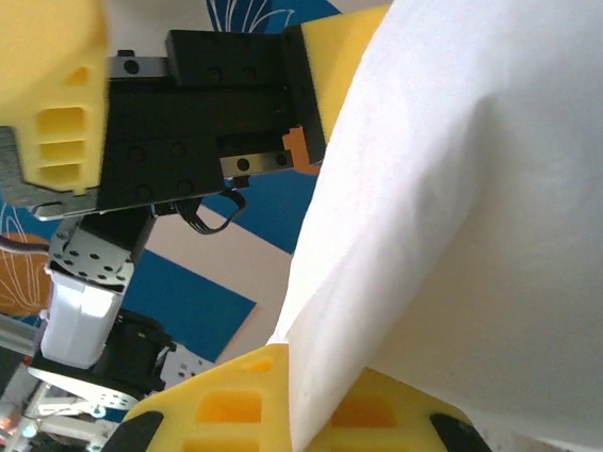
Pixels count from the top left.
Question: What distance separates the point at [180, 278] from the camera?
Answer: 79.0 centimetres

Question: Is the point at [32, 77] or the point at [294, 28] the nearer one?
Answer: the point at [32, 77]

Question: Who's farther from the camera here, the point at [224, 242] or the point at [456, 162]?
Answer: the point at [224, 242]

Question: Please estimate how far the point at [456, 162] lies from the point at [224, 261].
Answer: 76.1 centimetres

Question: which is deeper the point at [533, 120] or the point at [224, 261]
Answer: the point at [224, 261]

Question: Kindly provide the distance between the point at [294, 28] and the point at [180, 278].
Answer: 67.9 centimetres

